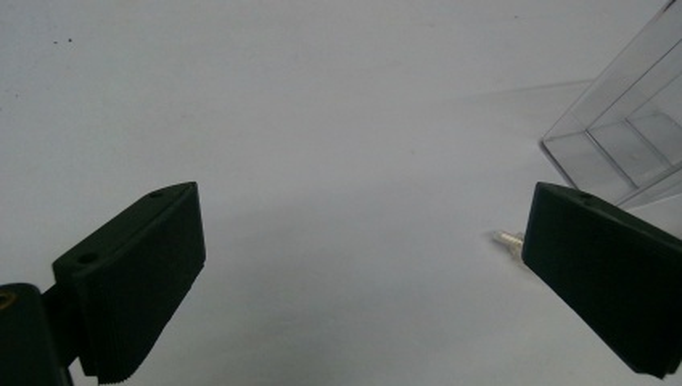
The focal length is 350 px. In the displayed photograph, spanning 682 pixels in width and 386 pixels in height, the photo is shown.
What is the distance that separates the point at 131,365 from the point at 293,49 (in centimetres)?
22.5

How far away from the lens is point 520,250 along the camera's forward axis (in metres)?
0.184

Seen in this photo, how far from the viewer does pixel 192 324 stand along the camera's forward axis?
0.473ft

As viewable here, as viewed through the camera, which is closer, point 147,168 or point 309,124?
point 147,168

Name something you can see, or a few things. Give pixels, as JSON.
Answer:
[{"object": "clear box", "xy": [628, 135]}]

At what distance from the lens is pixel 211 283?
15.4 cm

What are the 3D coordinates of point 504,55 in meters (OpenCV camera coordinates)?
(0.131, -0.111, 0.280)

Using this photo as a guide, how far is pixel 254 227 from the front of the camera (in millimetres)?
171

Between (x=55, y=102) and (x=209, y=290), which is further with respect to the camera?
(x=55, y=102)

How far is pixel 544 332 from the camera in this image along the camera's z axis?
163mm

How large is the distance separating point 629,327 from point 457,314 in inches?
3.74

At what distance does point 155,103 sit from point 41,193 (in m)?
0.073

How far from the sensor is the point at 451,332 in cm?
15.7

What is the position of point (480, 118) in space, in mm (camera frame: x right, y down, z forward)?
(94, -51, 236)

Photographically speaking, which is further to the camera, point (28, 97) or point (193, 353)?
point (28, 97)

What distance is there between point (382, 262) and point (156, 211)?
0.116 metres

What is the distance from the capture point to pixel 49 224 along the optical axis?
6.21 inches

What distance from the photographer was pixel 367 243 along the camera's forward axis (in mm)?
175
